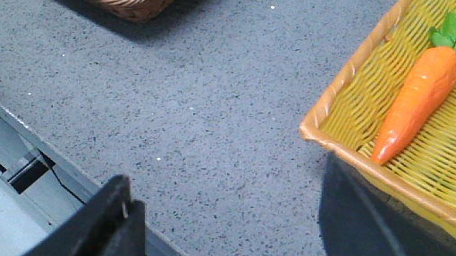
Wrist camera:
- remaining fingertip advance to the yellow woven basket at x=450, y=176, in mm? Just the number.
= 215
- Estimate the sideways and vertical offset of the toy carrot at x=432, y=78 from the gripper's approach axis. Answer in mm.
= 181 right, then 61 down
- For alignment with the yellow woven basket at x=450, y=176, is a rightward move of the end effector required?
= yes
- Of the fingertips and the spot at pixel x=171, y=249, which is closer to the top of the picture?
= the fingertips
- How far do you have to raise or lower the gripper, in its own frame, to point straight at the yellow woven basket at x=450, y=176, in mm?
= 127 down
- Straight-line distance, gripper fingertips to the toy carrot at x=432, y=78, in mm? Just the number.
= 330
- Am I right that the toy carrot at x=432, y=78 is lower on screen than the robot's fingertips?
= no
